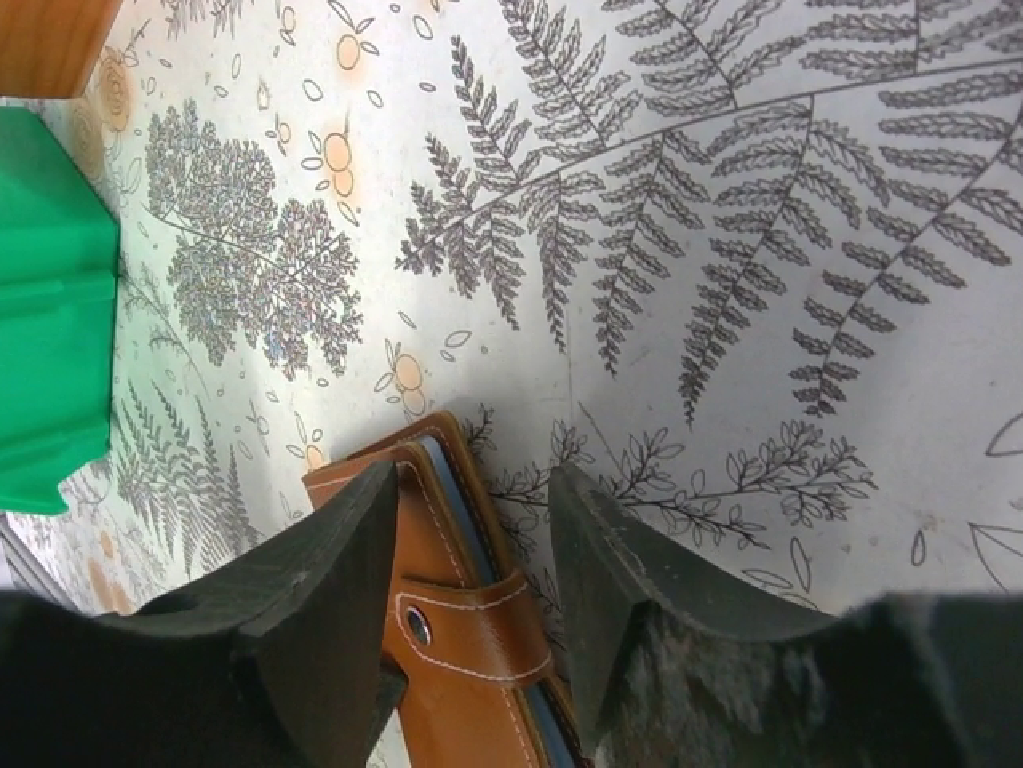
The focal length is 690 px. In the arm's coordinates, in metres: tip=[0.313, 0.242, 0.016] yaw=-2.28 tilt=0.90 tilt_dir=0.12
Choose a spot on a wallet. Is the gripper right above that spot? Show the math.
Wallet: pixel (488, 716)
Where the gripper would land: (520, 455)
Offset right in the image ≈ 0.009 m, ignoring height (the point only appears left of the landing spot because of the viewpoint)
Offset up in the image ≈ -0.055 m
Image right, in the arm's axes = (cos(yaw), sin(yaw)) = (cos(-2.28), sin(-2.28)) = (-0.651, -0.759)
Image up, in the arm's axes = (-sin(yaw), cos(yaw)) = (0.759, -0.651)
Move = offset right × image right + offset up × image up = 0.009 × (-0.651, -0.759) + (-0.055) × (0.759, -0.651) = (-0.048, 0.029) m
New position = tip + move = (0.313, 0.242) + (-0.048, 0.029) = (0.265, 0.271) m
Distance to move = √((-0.048)² + 0.029²) = 0.056 m
Lined up (within 0.02 m)? 0.056 ≥ 0.02, so no
